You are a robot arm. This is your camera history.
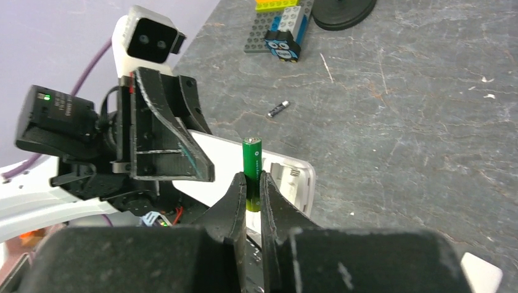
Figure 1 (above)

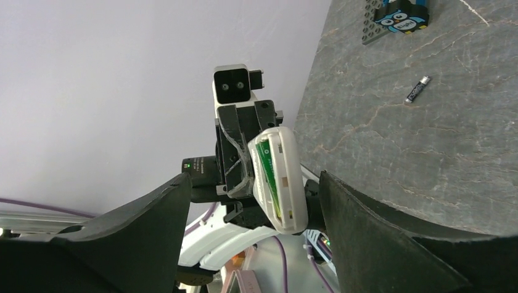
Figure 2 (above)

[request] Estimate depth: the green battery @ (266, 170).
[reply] Around 14.2 centimeters
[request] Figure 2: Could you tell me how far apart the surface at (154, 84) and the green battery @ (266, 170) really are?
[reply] Around 58.4 centimeters
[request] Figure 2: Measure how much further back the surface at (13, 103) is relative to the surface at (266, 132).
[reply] Around 43.0 centimeters
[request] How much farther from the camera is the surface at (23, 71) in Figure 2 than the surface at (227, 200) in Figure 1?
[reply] 45.4 centimeters
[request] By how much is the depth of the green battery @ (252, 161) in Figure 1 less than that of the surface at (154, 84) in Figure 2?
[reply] 50.3 centimeters
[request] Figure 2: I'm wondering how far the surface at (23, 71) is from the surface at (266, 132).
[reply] Around 66.9 centimeters
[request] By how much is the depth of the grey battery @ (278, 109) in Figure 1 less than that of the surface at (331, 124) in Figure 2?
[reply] 9.5 centimeters
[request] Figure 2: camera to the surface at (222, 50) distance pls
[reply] Around 66.6 centimeters
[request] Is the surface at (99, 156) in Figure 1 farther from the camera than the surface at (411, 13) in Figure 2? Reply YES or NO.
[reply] NO
